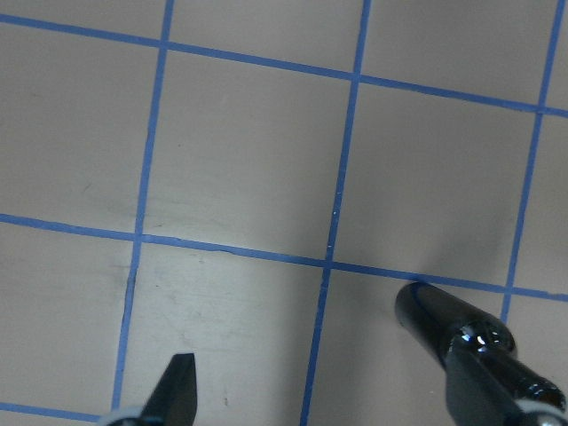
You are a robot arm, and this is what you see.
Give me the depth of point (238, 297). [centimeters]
52.2 cm
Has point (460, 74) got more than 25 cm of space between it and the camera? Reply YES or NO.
YES
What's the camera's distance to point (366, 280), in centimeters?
52.8 cm
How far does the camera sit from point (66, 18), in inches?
19.5 in
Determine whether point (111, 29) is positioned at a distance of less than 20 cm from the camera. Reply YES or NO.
NO
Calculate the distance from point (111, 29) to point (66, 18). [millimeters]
56 mm
